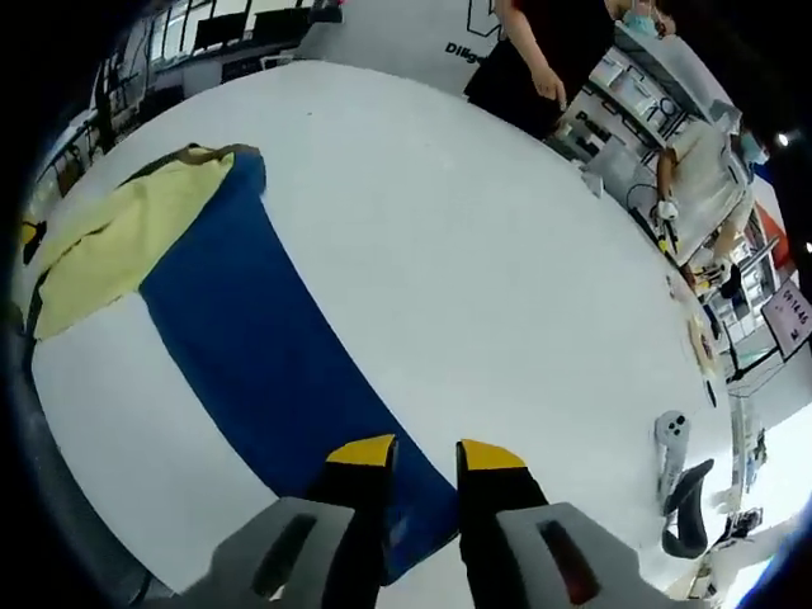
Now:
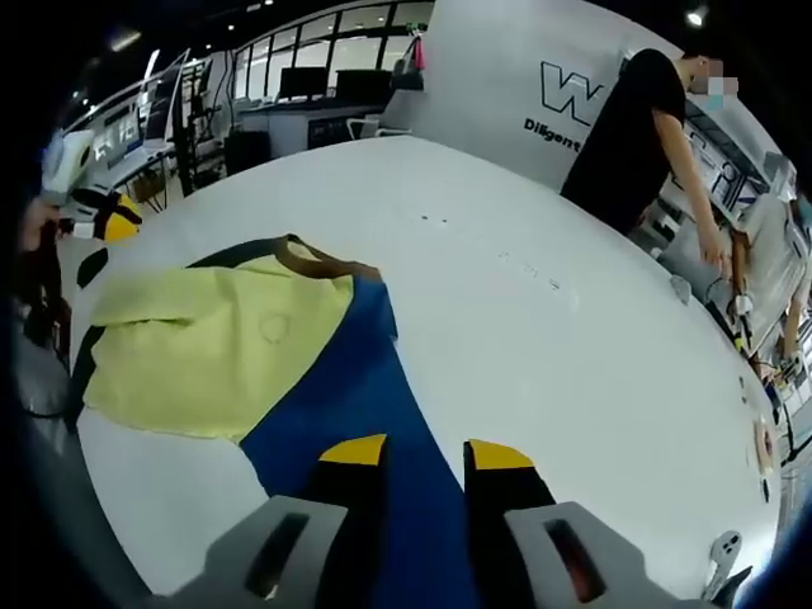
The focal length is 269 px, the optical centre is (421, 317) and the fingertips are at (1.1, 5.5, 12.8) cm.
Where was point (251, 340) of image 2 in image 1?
[155, 216]
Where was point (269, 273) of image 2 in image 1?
[172, 171]
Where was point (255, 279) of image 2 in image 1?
[162, 177]
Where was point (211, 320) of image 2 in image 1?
[126, 214]
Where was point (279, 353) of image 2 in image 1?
[175, 217]
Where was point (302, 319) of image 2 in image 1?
[193, 190]
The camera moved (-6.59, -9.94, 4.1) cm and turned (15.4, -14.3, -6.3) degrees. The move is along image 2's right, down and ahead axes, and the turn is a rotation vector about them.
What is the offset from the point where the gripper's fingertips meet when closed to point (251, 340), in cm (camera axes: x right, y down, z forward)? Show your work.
Match in image 1: (155, 216)
Lens distortion: too large to triangulate
Estimated depth ≈ 20.3 cm
Right of the camera ≈ -15.0 cm
Down from the camera ≈ 2.1 cm
From the fingertips = (right, down, depth) - fingertips = (-15.0, 2.1, 20.3) - (1.1, 5.5, 12.8) = (-16.1, -3.4, 7.5) cm
Between the fingers? no
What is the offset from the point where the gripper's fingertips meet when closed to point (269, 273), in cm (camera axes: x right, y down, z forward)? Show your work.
Match in image 1: (172, 171)
Lens distortion: too large to triangulate
Estimated depth ≈ 25.9 cm
Right of the camera ≈ -16.7 cm
Down from the camera ≈ -4.8 cm
From the fingertips = (right, down, depth) - fingertips = (-16.7, -4.8, 25.9) - (1.1, 5.5, 12.8) = (-17.8, -10.3, 13.1) cm
Between the fingers? no
